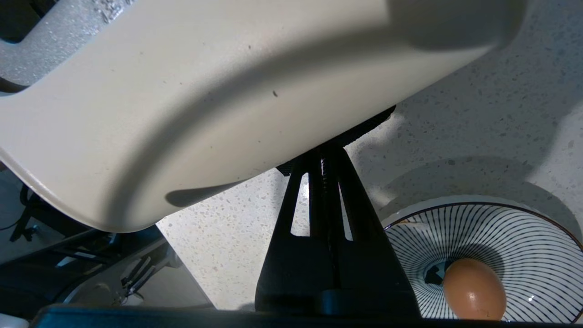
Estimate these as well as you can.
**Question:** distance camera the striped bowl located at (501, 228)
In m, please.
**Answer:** The depth is 0.228 m.

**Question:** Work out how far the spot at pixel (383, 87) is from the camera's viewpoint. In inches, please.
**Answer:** Somewhere near 2.3 in.

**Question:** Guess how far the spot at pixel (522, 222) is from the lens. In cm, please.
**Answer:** Looks like 21.8 cm.

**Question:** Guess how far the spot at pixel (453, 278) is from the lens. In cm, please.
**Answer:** Maybe 23.9 cm.

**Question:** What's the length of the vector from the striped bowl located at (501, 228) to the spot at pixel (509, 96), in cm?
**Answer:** Best guess: 10.0 cm.

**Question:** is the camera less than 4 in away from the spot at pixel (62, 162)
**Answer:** yep

